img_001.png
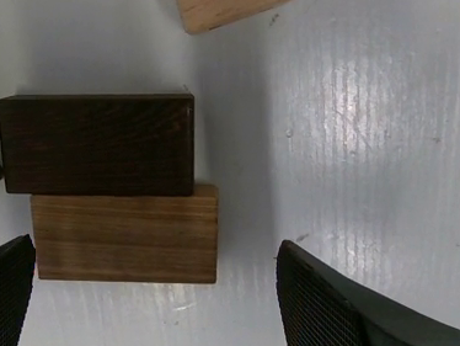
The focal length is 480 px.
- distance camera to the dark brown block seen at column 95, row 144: 144 mm.
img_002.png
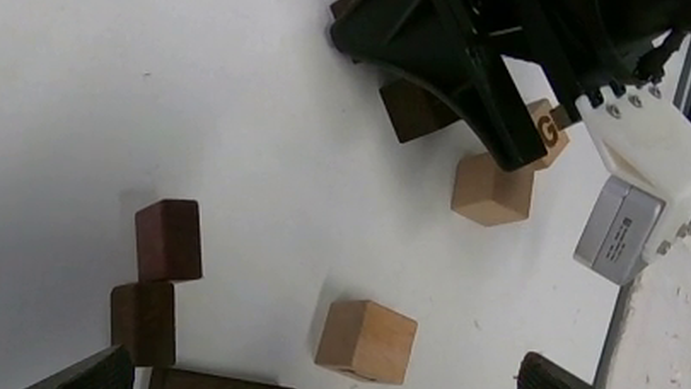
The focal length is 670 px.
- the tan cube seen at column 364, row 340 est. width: 41 mm.
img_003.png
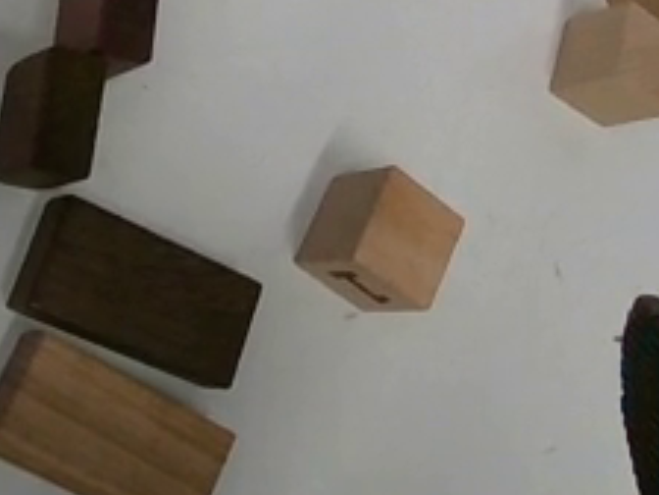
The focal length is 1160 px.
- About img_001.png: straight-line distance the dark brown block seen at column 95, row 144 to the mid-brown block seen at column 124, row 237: 30 mm.
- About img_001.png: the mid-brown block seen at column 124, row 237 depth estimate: 151 mm.
